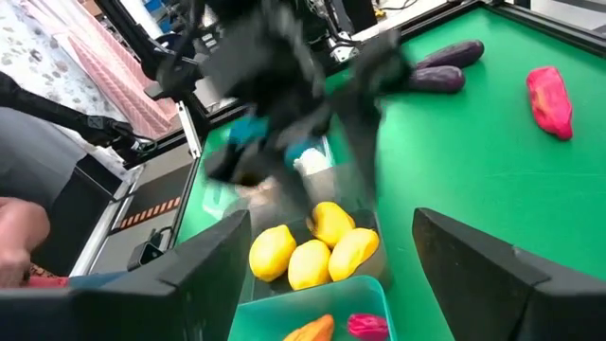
Prompt: As the image shows it, is the red pepper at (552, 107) left or right of the teal bin at (270, 316)?
Response: right

Prompt: If the robot picked up the red pepper, which way would it have to carry it in the image to reach the teal bin at (270, 316), down or up?
Response: down

